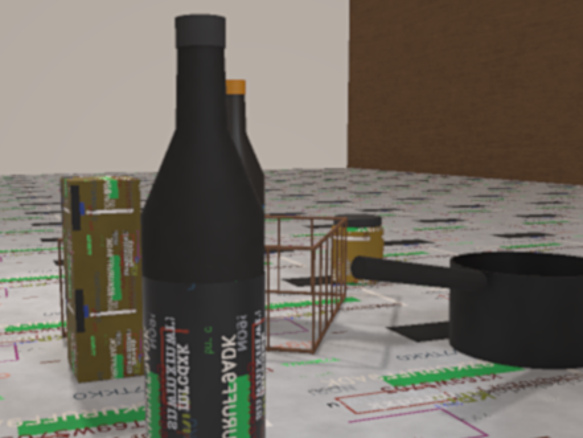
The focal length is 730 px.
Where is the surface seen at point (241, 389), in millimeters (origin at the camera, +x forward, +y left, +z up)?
(429, 30, -101)

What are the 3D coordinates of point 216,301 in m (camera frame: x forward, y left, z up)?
(0.415, 0.043, -0.047)

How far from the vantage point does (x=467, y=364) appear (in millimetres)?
764

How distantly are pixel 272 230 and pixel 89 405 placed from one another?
1.25m

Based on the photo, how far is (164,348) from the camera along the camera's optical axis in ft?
1.39

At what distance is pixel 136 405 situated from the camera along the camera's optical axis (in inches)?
24.84

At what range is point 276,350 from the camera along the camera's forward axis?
0.80 metres

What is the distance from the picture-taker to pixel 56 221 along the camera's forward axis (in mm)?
2060

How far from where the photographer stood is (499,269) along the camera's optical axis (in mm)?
905

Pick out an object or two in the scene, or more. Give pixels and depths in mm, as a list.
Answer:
- pot [517,305]: 749 mm
- box [102,277]: 684 mm
- bottle [204,305]: 414 mm

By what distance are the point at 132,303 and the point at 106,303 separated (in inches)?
1.01

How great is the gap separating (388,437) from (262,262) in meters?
0.22

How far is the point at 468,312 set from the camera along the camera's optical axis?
31.02 inches

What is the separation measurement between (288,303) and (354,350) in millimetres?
239

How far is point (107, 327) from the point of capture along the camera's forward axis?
2.268ft
